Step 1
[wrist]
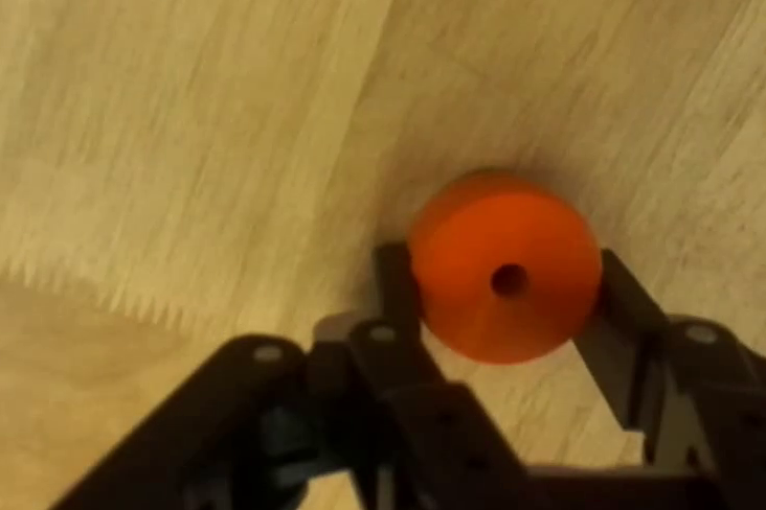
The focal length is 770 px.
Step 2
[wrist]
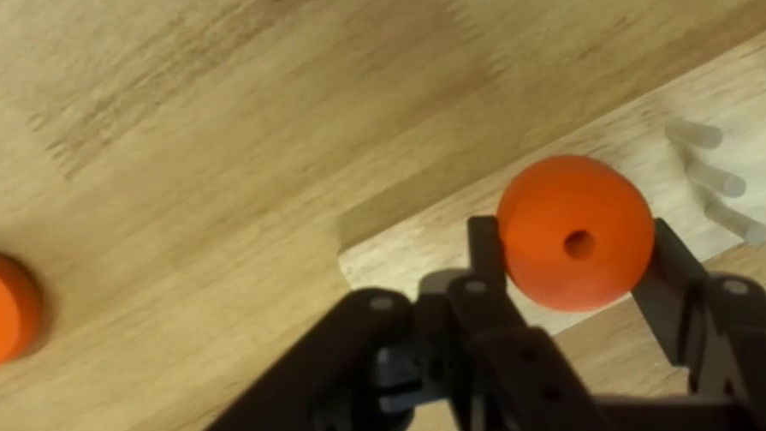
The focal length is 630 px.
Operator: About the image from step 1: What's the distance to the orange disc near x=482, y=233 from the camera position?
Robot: 149 mm
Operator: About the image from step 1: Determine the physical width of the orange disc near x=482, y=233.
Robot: 36 mm
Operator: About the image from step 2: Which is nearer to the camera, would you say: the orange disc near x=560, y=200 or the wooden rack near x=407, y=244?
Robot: The orange disc
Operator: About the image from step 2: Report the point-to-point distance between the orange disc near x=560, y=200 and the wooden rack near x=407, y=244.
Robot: 59 mm
